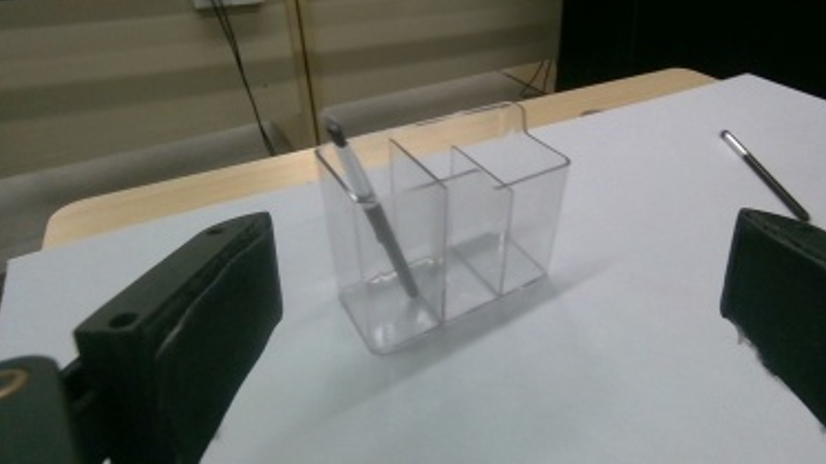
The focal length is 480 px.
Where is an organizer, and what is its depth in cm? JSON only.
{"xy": [467, 177], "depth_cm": 22.6}
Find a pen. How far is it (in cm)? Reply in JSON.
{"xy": [729, 138], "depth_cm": 48.1}
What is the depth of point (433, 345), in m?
0.267
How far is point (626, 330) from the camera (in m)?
0.280
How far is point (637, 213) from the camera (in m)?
0.378
